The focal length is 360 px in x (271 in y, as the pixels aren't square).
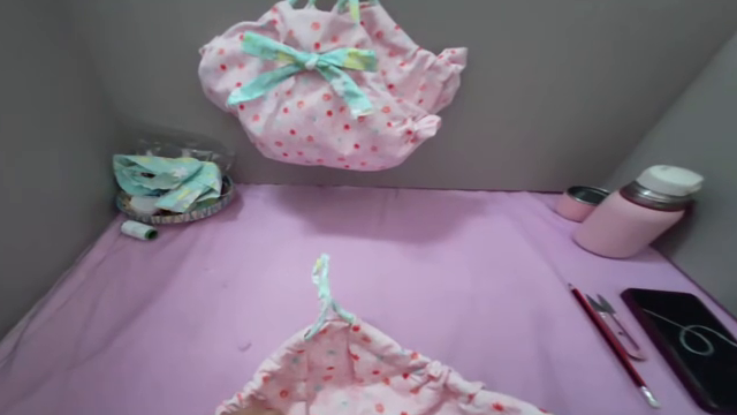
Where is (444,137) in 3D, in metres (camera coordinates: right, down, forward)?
(0.124, -0.154, 0.655)

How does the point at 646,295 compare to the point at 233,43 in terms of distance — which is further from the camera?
the point at 646,295

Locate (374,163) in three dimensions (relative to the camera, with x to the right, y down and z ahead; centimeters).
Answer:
(0.4, -6.9, 44.0)

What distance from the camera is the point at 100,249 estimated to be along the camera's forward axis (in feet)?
1.430

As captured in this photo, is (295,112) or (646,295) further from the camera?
(646,295)

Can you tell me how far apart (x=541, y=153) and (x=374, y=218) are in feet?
1.099

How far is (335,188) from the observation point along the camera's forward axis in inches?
25.02

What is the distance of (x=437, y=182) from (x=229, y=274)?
0.420 m

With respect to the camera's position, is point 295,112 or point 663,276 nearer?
point 295,112

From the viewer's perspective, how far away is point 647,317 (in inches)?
17.36

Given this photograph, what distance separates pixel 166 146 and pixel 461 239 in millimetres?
500

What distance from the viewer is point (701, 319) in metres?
0.447

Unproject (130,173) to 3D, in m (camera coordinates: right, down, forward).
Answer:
(-0.347, -0.068, 0.485)

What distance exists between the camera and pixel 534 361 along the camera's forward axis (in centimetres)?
36.4

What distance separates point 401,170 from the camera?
2.166 feet

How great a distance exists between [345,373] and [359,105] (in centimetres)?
32.1

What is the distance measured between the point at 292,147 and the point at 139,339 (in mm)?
323

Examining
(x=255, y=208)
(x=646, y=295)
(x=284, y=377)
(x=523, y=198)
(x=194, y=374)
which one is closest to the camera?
(x=284, y=377)

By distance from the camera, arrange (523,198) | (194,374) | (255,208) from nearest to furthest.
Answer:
(194,374) → (255,208) → (523,198)

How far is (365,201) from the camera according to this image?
61.3 centimetres

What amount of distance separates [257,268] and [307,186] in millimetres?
257

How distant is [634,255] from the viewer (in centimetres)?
54.5

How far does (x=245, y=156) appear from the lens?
62.4cm
